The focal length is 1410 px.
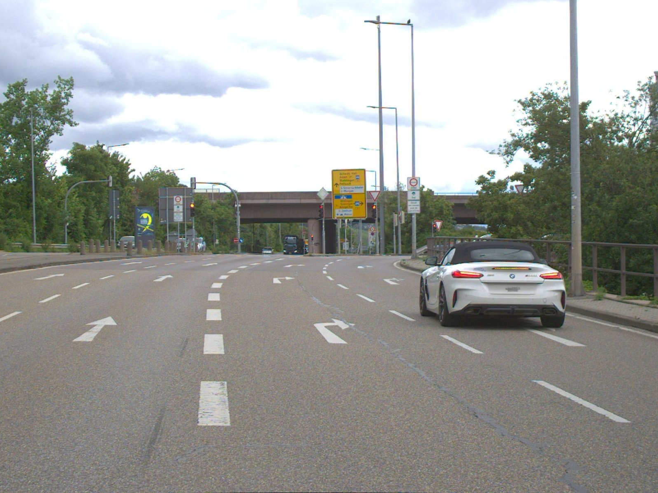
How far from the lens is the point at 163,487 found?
823 cm

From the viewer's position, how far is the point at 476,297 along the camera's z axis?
66.6 feet

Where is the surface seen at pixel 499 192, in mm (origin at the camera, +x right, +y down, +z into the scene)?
(5337, -1696, 44321)

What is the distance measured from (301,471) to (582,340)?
37.3 feet

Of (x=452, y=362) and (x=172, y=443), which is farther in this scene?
(x=452, y=362)

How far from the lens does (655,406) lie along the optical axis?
12319 mm

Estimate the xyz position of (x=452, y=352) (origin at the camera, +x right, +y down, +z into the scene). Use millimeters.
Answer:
(1513, 1290, 17213)

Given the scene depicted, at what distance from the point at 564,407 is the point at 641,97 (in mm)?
23250

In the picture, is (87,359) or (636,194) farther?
(636,194)

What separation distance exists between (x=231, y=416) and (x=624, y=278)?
21423mm

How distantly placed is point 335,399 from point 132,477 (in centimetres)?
415

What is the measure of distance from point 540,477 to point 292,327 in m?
12.6

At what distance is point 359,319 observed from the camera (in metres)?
23.3

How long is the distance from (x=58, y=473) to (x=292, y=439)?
2.07 m

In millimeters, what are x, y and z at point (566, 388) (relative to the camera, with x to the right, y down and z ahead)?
(2289, 1365, 13621)

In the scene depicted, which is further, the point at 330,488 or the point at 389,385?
the point at 389,385

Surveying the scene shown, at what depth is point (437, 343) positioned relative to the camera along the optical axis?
61.6 ft

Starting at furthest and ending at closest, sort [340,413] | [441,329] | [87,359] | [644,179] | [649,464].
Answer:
1. [644,179]
2. [441,329]
3. [87,359]
4. [340,413]
5. [649,464]

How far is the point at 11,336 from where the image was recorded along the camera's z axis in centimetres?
1902

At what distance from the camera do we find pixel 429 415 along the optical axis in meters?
11.6

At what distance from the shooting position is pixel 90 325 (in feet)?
67.8

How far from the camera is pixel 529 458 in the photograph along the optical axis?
9.40 metres

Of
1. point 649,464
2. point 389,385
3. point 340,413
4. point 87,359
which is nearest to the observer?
point 649,464
